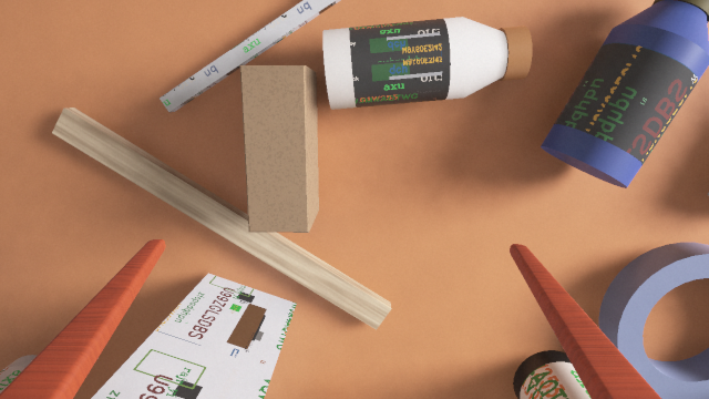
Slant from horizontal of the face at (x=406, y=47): 18 deg
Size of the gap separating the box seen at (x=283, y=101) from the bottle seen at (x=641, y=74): 6 inches
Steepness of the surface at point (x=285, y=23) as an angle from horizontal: 0 deg
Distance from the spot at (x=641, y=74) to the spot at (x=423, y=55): 5 inches
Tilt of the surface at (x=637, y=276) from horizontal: 90 deg
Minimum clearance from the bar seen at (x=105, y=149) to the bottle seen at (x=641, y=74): 6 inches
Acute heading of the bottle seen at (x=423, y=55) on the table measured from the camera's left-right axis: 5 deg
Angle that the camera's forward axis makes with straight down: 12 deg
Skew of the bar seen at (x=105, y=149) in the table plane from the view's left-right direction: 33 deg
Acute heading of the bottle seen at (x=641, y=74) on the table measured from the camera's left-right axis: 63 deg
